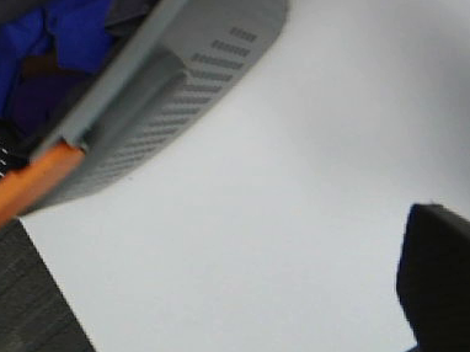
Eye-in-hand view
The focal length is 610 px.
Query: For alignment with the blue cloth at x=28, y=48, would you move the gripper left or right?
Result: Left
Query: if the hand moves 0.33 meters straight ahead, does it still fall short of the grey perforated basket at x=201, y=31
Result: No
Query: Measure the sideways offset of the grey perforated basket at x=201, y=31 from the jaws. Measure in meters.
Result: Right: 0.021 meters
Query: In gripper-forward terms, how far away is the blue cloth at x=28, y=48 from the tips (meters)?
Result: 0.311 meters
